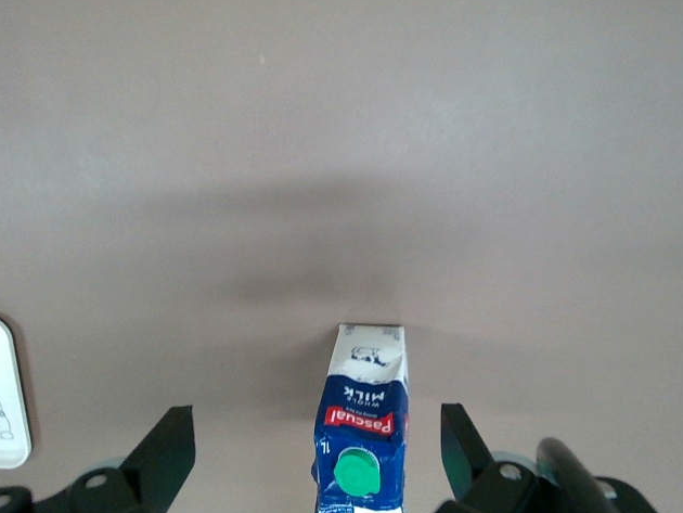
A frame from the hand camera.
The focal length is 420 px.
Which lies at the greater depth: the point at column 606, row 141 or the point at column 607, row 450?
the point at column 607, row 450
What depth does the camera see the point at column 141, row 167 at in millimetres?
481 millimetres
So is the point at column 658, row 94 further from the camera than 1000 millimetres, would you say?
no
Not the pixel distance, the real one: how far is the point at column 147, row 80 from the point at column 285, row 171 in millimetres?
180 millimetres
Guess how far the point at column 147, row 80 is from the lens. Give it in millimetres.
460 millimetres
